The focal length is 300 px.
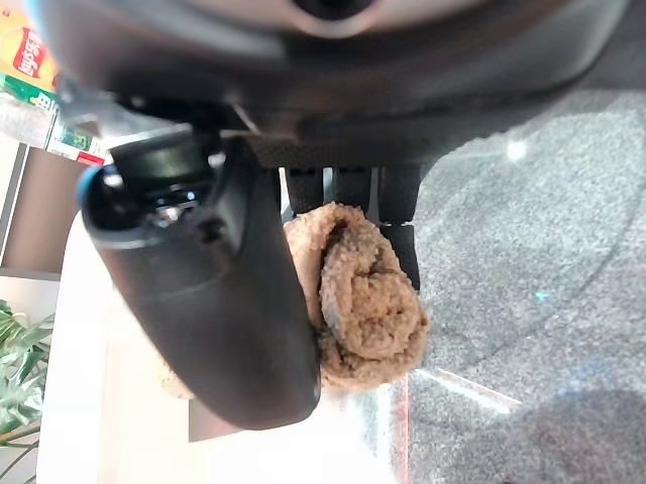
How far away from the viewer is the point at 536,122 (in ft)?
1.478

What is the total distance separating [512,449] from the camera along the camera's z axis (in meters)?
0.407

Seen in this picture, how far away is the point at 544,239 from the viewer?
42.4 centimetres

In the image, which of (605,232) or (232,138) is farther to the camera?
(605,232)

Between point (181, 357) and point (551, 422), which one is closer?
point (181, 357)

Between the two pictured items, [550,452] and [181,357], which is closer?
[181,357]

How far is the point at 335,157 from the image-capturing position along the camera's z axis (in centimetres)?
7.4

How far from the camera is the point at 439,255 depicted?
1.706 feet

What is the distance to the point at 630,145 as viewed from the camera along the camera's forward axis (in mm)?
377

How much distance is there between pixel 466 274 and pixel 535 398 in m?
0.186

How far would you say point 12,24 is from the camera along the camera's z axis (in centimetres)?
30.9

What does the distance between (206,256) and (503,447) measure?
0.518m

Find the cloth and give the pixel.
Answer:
(365,296)

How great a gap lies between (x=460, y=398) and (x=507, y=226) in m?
0.270

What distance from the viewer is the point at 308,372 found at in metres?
0.097

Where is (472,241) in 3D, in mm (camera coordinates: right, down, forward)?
(242, -15, 487)

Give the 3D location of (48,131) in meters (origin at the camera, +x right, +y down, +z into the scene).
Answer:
(-0.393, -0.172, 0.441)

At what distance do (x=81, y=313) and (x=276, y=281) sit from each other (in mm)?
497
